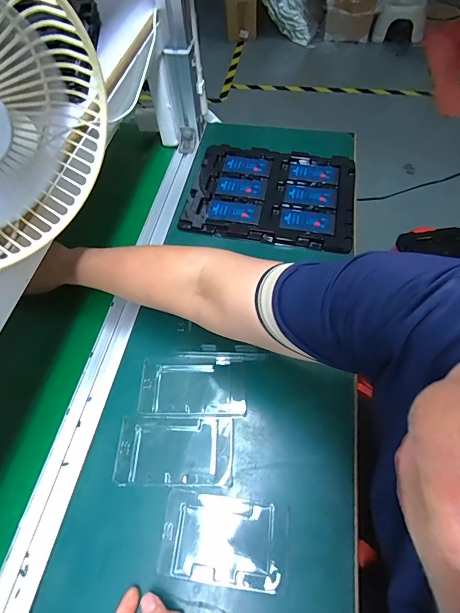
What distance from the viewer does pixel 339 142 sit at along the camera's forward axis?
2.371ft

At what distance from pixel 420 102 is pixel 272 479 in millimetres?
2101

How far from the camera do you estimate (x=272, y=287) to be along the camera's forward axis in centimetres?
34.4

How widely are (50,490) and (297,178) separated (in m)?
0.57

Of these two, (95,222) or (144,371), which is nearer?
(144,371)

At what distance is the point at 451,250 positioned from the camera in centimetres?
87.9

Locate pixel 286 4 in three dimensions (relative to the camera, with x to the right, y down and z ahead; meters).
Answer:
(0.336, -1.793, 2.107)

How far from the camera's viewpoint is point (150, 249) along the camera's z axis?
45.0 cm

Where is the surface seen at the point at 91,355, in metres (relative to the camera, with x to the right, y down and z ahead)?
(-0.183, 0.062, 0.510)

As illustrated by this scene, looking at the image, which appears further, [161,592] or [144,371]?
[144,371]

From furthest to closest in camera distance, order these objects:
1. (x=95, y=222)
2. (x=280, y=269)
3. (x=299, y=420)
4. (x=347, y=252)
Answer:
1. (x=95, y=222)
2. (x=347, y=252)
3. (x=299, y=420)
4. (x=280, y=269)

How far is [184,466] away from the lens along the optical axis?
1.423ft

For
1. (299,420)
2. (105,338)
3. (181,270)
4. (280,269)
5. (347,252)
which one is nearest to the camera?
(280,269)

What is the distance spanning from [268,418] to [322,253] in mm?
264

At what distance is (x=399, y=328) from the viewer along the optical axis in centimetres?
24.2

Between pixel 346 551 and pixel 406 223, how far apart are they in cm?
106.1

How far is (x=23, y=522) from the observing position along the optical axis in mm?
420

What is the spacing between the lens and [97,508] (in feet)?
1.39

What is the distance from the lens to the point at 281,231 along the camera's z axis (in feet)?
1.94

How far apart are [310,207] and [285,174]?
0.387 feet

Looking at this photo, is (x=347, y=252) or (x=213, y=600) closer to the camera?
(x=213, y=600)

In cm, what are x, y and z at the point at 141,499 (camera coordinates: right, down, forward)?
(-9.4, 20.1, 41.9)

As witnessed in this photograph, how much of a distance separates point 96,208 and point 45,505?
68.2 cm
